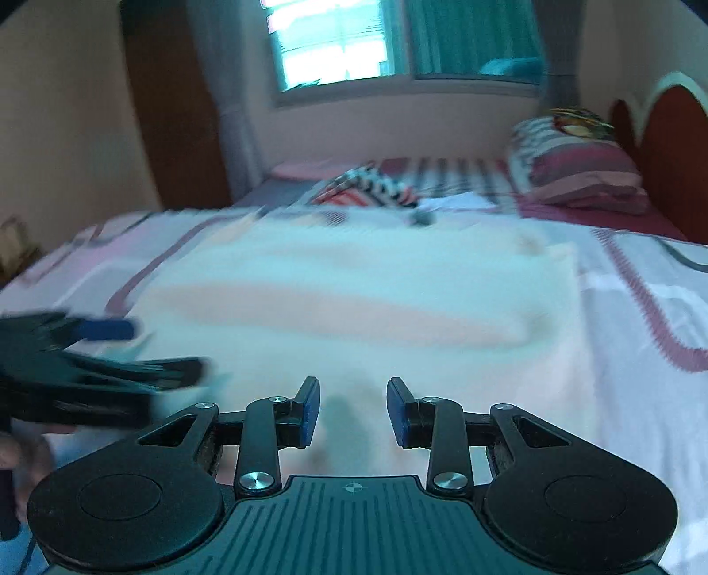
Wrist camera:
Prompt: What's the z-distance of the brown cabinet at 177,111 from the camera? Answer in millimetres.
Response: Looks like 1769 mm.

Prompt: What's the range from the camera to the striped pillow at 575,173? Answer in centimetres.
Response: Looks like 89.7 cm.

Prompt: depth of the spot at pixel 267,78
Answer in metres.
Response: Its depth is about 1.634 m.

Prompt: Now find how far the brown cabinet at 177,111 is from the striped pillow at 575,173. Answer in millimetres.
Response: Straight line: 2364 mm.

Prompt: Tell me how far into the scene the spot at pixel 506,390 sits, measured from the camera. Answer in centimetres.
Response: Looks like 16.9 cm.

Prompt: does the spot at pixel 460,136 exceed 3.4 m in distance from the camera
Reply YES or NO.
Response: NO

